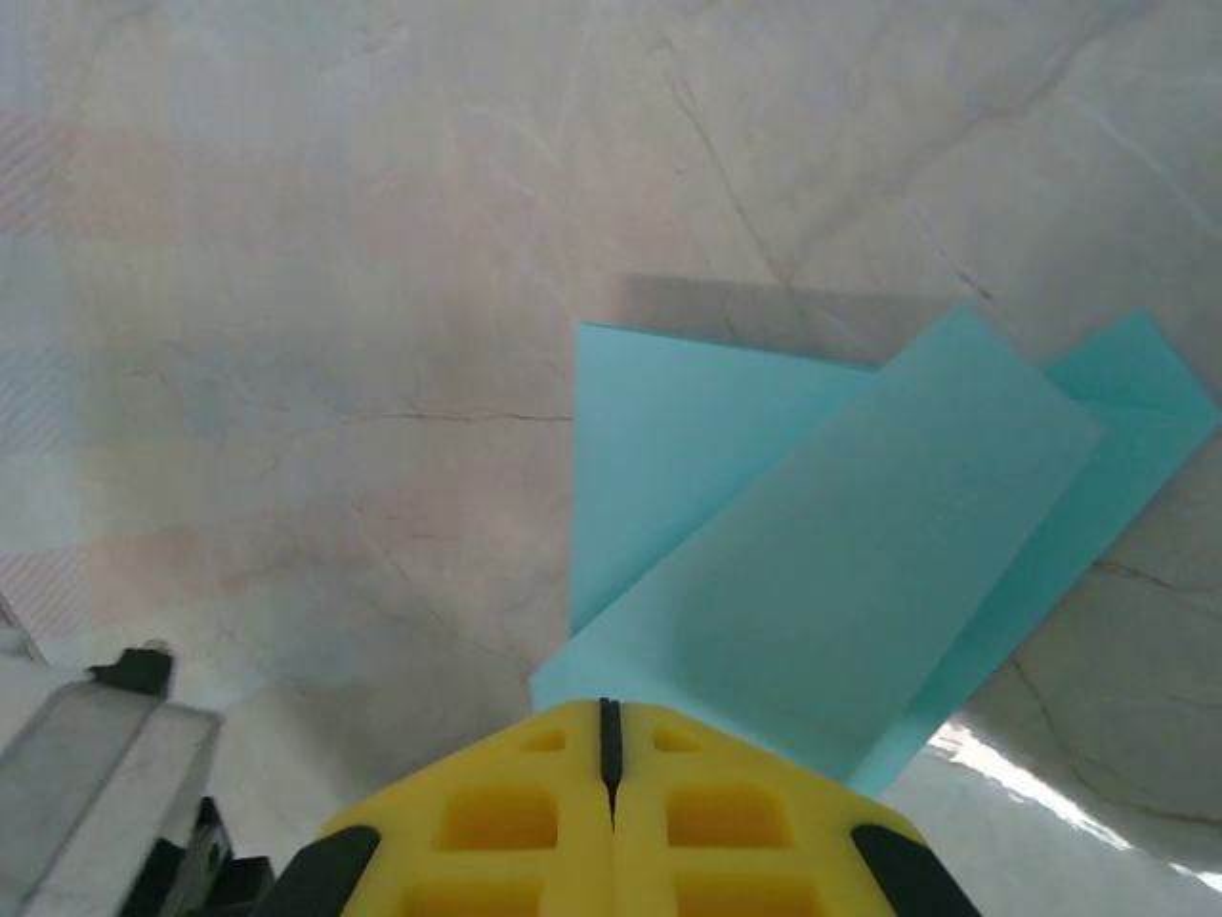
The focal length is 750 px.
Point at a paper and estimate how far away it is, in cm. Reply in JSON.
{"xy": [736, 631], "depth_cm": 10.6}
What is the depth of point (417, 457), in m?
0.171
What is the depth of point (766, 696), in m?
0.104
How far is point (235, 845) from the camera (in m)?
0.293
